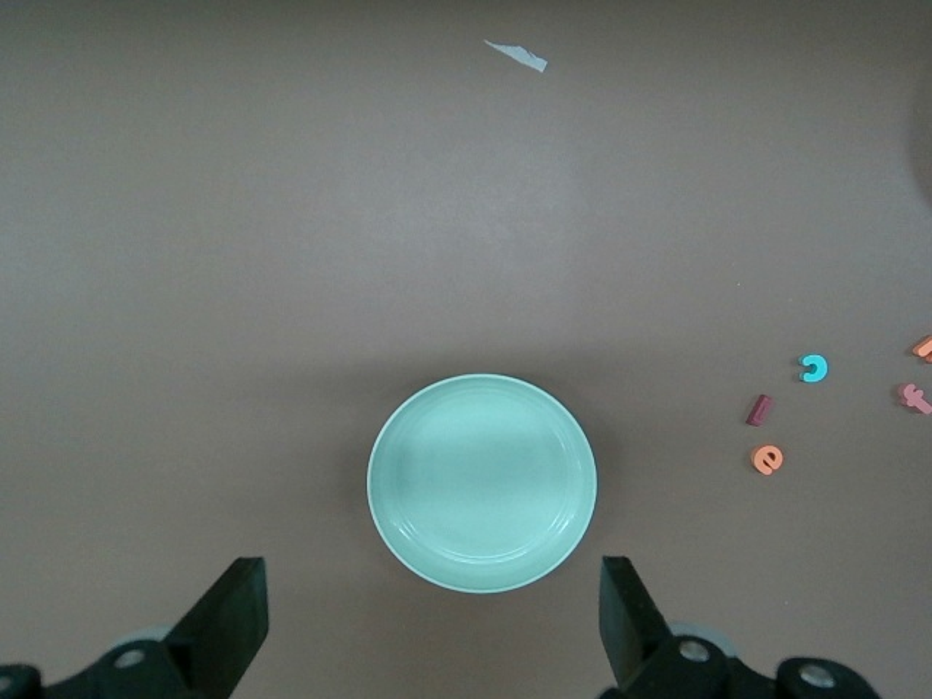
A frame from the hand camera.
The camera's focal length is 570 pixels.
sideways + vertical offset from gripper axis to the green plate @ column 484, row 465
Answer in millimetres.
Right: 22 mm, down: 64 mm.
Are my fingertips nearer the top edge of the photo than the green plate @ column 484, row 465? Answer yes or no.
No.
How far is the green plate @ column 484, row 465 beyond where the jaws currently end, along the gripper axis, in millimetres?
333 mm.
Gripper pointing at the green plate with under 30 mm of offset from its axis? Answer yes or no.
No.
